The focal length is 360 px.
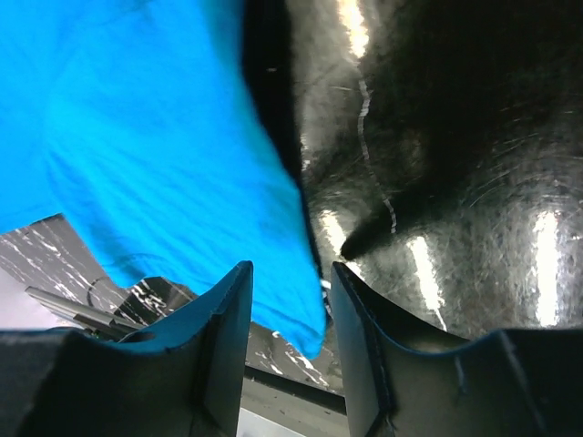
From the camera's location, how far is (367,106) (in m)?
0.097

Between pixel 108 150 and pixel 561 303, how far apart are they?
7.55 inches

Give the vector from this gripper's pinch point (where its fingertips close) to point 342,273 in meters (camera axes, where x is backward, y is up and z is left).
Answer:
(0.022, 0.001, -0.018)

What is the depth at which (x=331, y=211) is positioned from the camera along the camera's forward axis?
133mm

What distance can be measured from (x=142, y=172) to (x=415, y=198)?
126mm

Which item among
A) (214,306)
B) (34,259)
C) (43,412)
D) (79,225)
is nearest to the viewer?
(43,412)

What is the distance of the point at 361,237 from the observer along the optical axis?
0.135m

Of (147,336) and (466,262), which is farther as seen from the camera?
(466,262)

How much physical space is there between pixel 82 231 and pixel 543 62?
0.237 m

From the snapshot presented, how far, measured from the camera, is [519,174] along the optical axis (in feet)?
0.297

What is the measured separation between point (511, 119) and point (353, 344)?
0.067 meters

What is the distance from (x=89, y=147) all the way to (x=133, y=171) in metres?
0.025

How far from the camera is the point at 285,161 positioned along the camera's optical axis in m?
0.126

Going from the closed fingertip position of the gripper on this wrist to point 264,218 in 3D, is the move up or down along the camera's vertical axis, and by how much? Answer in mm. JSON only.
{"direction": "up", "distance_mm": 21}

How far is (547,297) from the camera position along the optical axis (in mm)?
114

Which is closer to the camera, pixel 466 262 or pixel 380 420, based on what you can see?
pixel 380 420

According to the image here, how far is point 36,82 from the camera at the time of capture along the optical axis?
0.503 ft

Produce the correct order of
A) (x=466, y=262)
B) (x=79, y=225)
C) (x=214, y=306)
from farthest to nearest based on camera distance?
(x=79, y=225) → (x=466, y=262) → (x=214, y=306)

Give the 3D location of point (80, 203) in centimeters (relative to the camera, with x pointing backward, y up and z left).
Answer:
(-20.8, 1.1, 12.6)

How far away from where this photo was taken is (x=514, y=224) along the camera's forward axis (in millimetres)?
101

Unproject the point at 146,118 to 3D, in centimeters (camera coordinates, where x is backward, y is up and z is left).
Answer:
(-13.8, 4.0, 5.8)

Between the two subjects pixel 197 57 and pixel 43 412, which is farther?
pixel 197 57

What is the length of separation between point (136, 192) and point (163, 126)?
0.064 metres

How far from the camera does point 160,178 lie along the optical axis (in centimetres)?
16.7

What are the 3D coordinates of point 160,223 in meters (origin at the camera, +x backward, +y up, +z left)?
(-0.201, -0.001, 0.076)

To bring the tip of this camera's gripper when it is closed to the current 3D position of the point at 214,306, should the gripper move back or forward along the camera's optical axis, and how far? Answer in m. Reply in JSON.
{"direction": "back", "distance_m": 0.053}

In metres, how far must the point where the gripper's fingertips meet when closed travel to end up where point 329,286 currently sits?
0.030
